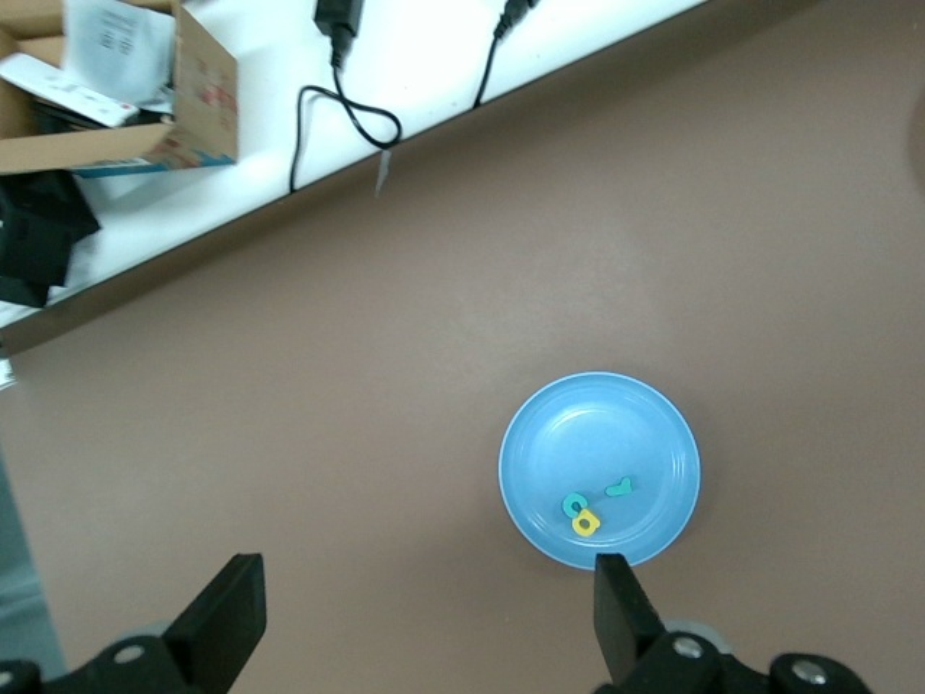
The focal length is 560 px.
hmm, the blue plate at column 599, row 430... left of my hand or right?
Right!

How far forward along the approach axis does the blue plate at column 599, row 430 sit relative to the gripper's fingertips?
Around 40.8 cm to go.

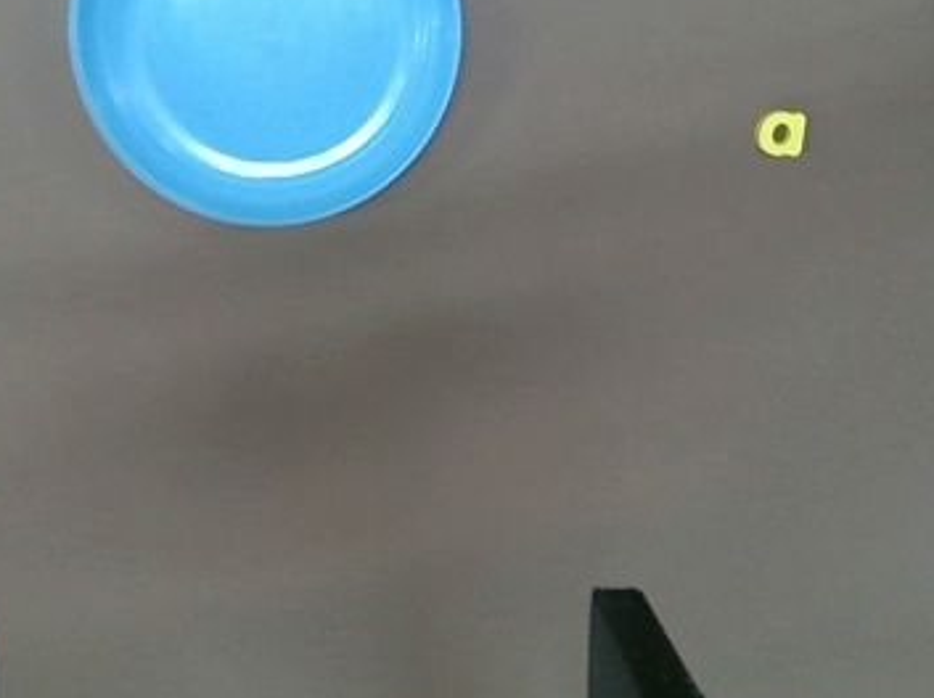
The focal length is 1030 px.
hmm, the blue plate at column 268, row 27... left of my hand or right?
Left!

How far forward along the approach axis does the blue plate at column 268, row 27 sit relative to the gripper's fingertips?
Around 38.8 cm to go.

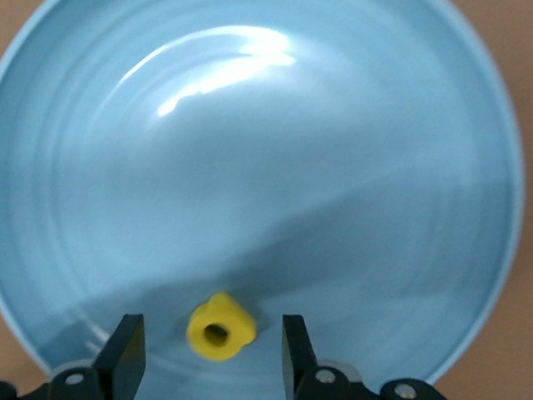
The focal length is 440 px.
hmm, the blue plate at column 244, row 109... left of my hand or right?
Right!

How far forward along the approach axis does the blue plate at column 244, row 109 sit relative to the gripper's fingertips?
Around 1.3 cm to go.

